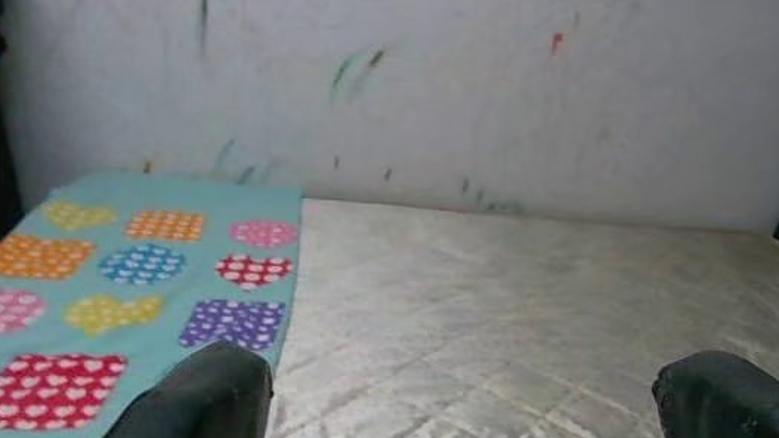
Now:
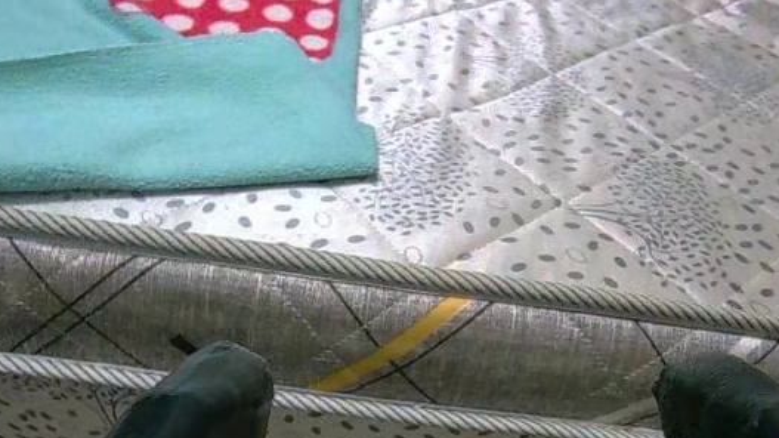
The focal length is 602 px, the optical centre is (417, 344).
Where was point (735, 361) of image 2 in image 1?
on the gripper
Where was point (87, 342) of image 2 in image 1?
out of view
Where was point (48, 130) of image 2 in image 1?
out of view
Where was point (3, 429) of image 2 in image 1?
out of view
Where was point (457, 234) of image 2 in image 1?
out of view
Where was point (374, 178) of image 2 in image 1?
out of view
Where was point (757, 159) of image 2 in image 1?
out of view
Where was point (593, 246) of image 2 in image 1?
out of view
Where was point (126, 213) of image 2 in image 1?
out of view
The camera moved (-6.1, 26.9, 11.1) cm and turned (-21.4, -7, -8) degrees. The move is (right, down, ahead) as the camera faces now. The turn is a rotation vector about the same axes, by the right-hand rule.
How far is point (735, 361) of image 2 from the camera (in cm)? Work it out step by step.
Match in image 1: it moves with the camera, so can't triangulate
Estimated depth ≈ 9.2 cm
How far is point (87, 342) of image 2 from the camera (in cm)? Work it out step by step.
Match in image 1: out of view, so can't triangulate
Estimated depth ≈ 27.7 cm
